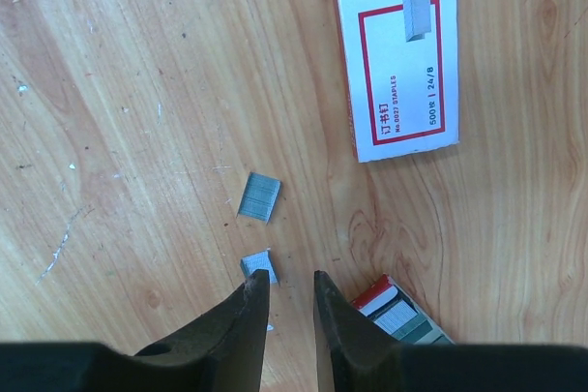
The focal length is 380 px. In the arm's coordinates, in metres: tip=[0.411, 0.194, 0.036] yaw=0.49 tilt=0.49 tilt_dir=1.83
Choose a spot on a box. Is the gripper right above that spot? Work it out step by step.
Box: pixel (402, 82)
Where the gripper would land: (287, 259)
Gap right in the picture ≈ 0.039 m
Gap up in the picture ≈ 0.072 m
Picture right, in the arm's axes = (cos(yaw), sin(yaw)) = (cos(0.49), sin(0.49)) = (0.882, 0.471)
Picture up, in the arm's axes = (-sin(yaw), cos(yaw)) = (-0.471, 0.882)
Move = gap right × picture right + gap up × picture up = 0.039 × (0.882, 0.471) + 0.072 × (-0.471, 0.882) = (0.000, 0.082) m
Goal = tip + move = (0.411, 0.194) + (0.000, 0.082) = (0.411, 0.276) m
Length of the move = √(0.000² + 0.082²) = 0.082 m
Lined up (within 0.02 m)? 0.082 ≥ 0.02, so no
